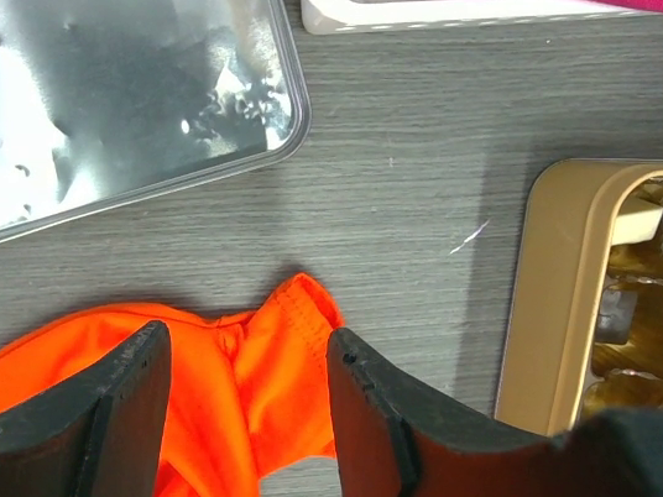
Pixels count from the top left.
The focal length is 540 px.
Would pulling the silver lid to the right bring it closer to the centre of the photo?
yes
Suppose I mirror this picture across its vertical axis. Would the silver lid then appear on the left or right?
right
